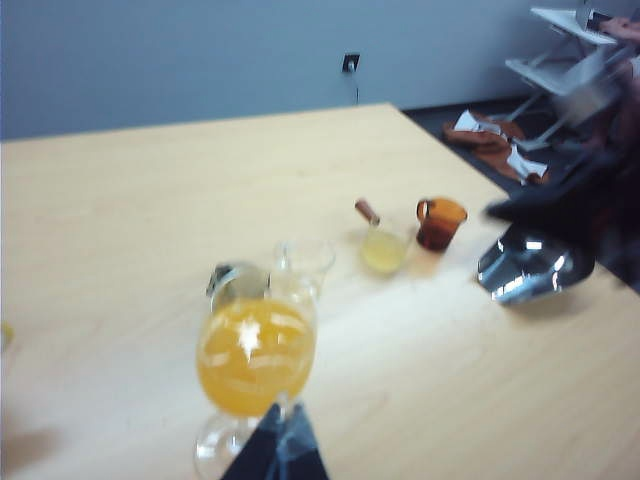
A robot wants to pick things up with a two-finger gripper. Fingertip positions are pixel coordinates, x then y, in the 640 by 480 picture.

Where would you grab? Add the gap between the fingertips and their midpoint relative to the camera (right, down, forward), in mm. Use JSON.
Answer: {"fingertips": [[407, 212], [465, 236]], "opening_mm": 90, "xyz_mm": [157, -24, 665]}

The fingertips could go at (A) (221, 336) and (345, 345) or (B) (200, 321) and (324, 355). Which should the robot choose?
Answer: B

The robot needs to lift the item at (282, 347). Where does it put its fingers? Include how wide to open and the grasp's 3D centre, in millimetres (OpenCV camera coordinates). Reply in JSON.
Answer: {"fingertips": [[189, 343], [323, 359]], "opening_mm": 90, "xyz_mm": [-48, 75, 307]}

